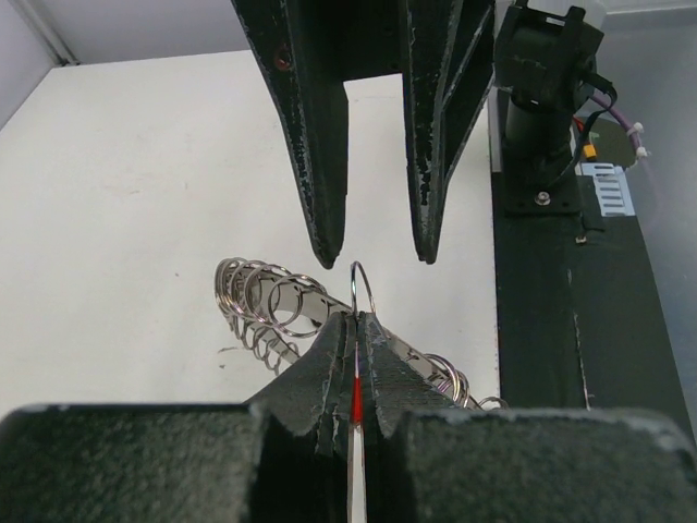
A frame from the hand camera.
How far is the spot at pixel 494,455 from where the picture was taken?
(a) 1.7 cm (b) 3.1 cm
(b)
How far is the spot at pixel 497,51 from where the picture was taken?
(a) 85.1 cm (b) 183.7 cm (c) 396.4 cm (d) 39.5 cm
(d)
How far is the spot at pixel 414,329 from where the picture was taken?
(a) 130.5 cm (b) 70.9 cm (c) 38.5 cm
(c)
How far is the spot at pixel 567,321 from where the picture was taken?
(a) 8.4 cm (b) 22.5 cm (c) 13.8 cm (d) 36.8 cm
(d)
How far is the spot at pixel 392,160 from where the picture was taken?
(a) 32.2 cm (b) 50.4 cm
(b)
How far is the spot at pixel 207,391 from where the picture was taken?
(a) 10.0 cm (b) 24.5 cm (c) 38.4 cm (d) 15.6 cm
(c)
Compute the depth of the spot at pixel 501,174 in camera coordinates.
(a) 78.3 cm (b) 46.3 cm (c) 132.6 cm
(b)
